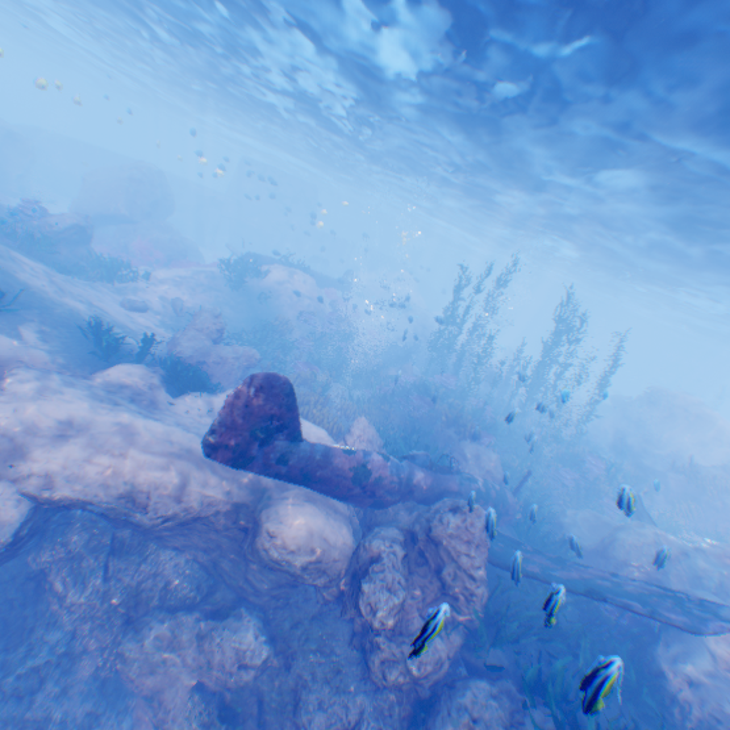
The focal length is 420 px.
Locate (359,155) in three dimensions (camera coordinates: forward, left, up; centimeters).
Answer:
(3179, 40, 1618)

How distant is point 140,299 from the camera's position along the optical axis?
18748 millimetres

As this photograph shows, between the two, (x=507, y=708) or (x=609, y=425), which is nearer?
(x=507, y=708)

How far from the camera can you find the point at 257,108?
30.1 m

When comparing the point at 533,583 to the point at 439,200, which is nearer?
the point at 533,583

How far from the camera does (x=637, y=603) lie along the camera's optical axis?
8.44 m

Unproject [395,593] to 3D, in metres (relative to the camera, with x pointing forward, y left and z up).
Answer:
(7.62, -0.54, -4.02)

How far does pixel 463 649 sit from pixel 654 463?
794 inches

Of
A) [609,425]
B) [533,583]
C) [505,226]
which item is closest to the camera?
[533,583]

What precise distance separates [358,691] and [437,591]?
2.31 meters

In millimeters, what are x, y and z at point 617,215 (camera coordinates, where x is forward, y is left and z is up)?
(21011, -12837, 7655)

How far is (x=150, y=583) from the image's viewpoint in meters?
9.59

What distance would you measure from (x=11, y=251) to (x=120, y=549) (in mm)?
10441

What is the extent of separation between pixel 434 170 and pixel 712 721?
2710 cm

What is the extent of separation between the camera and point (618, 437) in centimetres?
3023

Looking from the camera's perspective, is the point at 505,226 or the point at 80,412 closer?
the point at 80,412

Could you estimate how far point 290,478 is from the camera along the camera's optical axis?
28.8 feet

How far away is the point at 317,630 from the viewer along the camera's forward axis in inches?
358

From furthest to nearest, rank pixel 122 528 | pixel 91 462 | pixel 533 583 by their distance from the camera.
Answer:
pixel 533 583 → pixel 122 528 → pixel 91 462

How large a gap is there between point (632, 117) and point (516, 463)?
13.0 meters

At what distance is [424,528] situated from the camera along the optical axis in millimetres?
9259

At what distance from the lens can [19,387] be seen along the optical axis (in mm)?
9254

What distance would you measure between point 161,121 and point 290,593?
78542mm
